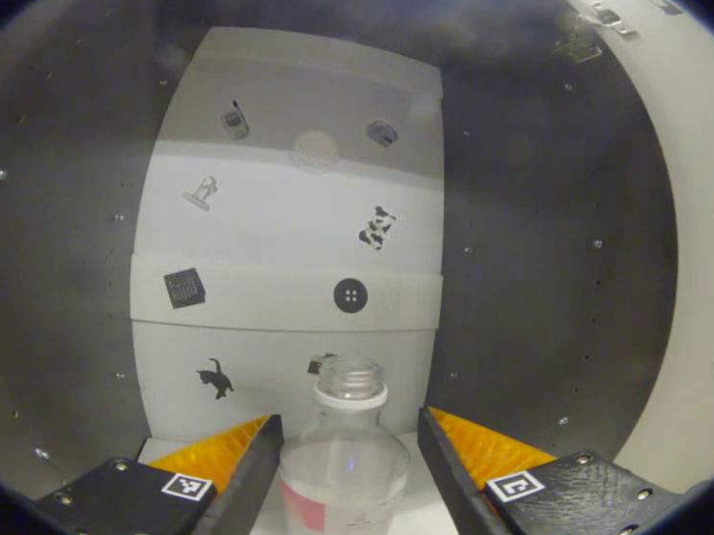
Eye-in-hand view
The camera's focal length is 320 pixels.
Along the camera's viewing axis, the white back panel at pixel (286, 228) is 13.0 in out.
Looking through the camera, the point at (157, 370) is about 10.7 in away.
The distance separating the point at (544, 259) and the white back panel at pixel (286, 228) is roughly 10.4 in.
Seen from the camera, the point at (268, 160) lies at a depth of 12.7 in.
